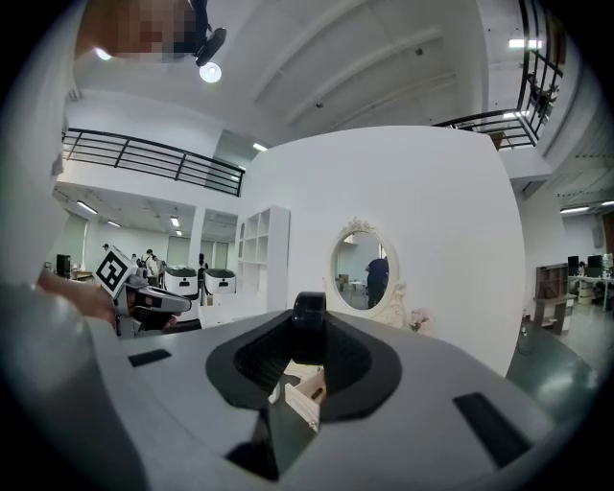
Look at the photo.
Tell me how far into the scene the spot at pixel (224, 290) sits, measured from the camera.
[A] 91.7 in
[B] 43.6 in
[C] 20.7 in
A
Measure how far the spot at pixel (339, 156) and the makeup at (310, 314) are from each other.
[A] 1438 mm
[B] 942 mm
A
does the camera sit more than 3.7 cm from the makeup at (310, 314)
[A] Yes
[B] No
A
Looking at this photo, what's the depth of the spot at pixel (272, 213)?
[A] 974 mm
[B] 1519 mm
B
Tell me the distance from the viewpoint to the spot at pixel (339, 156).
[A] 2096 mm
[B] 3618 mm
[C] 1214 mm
C
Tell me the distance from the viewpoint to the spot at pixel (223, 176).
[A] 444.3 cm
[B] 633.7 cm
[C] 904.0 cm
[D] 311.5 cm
D
